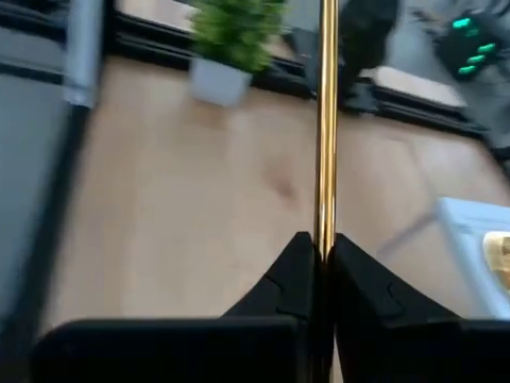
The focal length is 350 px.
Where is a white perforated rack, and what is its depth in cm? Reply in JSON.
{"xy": [469, 218], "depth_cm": 26.7}
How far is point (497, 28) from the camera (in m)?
3.203
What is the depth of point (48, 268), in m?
0.273
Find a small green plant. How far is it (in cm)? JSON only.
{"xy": [235, 25], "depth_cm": 38.4}
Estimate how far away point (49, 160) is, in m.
0.327
